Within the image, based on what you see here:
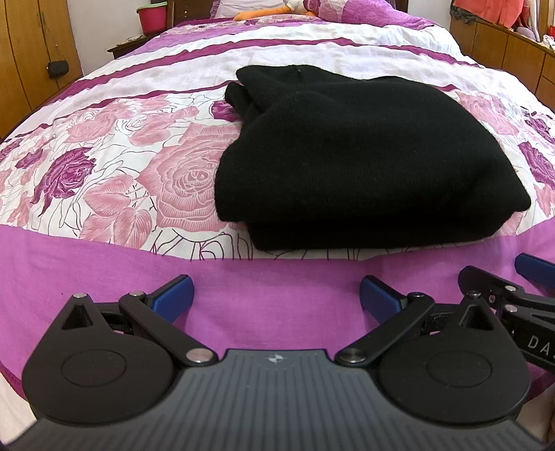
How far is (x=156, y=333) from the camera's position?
0.218 feet

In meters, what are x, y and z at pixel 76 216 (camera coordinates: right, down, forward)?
(-0.161, -0.001, 0.163)

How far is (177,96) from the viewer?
32.2 cm

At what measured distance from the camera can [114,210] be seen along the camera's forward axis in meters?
0.170

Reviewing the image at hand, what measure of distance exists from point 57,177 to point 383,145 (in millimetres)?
296

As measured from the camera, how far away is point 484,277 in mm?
114

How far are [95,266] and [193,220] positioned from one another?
3.01 inches

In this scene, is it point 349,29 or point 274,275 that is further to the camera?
point 349,29

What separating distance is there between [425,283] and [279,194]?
107mm

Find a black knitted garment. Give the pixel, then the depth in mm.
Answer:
(347, 159), 127 mm

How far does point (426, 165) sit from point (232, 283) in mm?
126

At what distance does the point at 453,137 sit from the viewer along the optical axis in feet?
0.424

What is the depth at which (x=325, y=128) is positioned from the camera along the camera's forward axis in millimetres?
132

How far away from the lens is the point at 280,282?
0.142 m

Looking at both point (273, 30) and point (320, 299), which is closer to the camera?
point (320, 299)

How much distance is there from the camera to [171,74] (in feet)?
1.263

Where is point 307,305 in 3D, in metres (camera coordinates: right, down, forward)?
(0.017, 0.047, 0.134)

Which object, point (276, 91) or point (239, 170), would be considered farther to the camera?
point (276, 91)

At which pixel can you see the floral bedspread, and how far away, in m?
(114,167), 0.205 m
